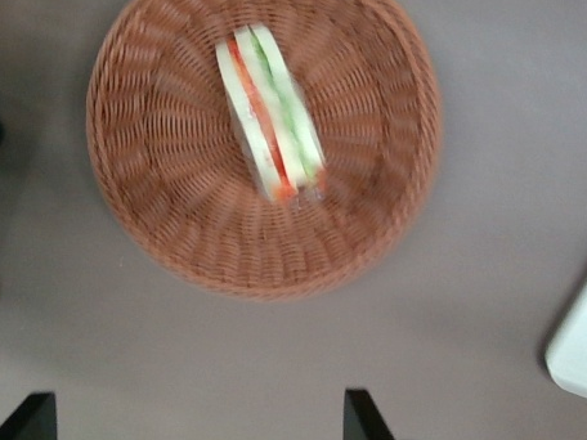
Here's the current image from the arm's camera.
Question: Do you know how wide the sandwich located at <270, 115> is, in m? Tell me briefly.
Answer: Measured across, the sandwich located at <270, 115> comes to 0.054 m.

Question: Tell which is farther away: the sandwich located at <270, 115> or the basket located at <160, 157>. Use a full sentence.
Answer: Looking at the sandwich located at <270, 115> and the basket located at <160, 157>, the one further back is the basket.

